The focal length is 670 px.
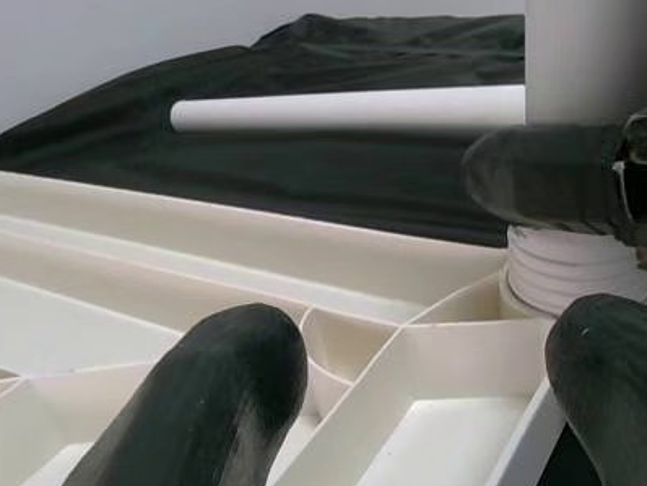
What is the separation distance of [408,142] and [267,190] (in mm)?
96

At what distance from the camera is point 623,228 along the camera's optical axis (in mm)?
168

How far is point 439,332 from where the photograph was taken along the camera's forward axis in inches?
8.14

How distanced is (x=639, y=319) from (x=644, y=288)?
0.146 m

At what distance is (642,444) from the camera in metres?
0.067

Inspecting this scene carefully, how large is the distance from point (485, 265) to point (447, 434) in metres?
0.074

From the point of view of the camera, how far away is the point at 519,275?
220 mm

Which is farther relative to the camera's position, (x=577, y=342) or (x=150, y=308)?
(x=150, y=308)

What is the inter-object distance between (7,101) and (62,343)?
0.333 metres

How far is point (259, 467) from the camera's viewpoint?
0.079 metres

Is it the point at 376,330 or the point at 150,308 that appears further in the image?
the point at 150,308

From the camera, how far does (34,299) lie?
318mm

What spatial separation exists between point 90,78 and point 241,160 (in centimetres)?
21.6

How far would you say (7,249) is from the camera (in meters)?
0.343

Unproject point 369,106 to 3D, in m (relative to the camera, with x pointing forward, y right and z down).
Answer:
(0.436, 0.032, -0.088)

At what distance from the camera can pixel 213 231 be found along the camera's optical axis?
31.9 centimetres

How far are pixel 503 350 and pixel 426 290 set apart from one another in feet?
0.204

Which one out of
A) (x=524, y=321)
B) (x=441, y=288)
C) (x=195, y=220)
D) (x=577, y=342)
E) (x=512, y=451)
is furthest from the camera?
(x=195, y=220)

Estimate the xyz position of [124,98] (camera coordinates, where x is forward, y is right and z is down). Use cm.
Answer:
(56.0, -16.0, -11.6)

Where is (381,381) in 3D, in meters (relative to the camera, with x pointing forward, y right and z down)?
(0.200, 0.018, 0.043)

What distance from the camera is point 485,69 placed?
52.5 cm

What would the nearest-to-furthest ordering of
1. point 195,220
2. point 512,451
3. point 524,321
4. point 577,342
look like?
point 577,342, point 512,451, point 524,321, point 195,220
